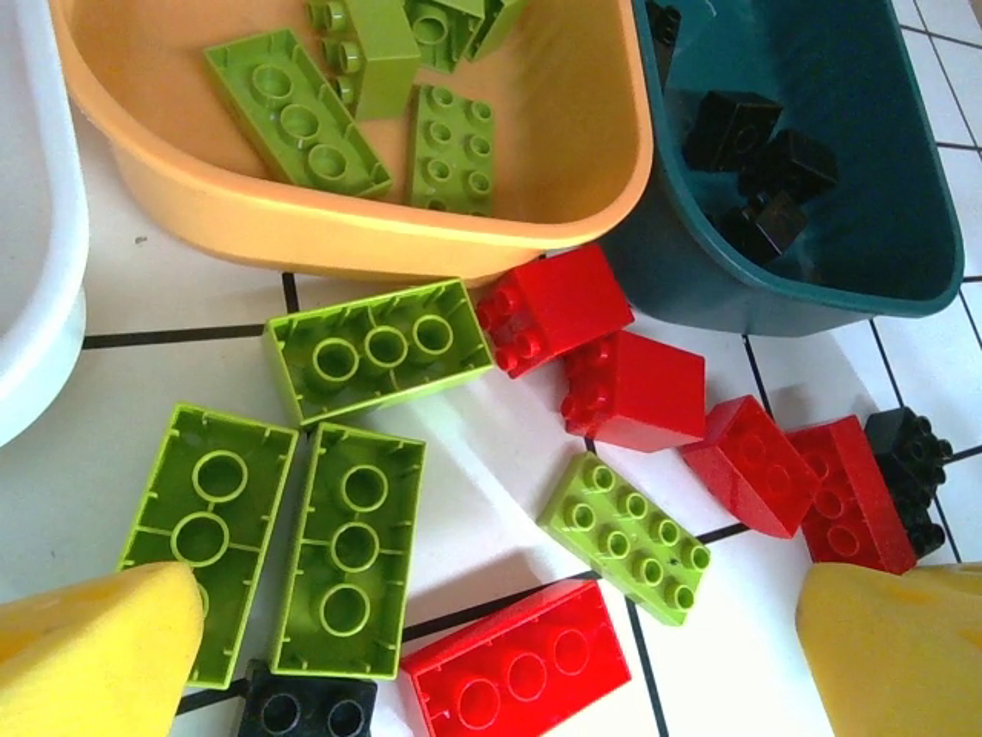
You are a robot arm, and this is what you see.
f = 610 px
Could the gripper sweep through the whole right half of the photo and hit the part of the dark teal tray at pixel x=878, y=252? Yes.
If the picture stays fixed, which way must the frame move to put the dark teal tray at pixel x=878, y=252 in the centre, right or left? Right.
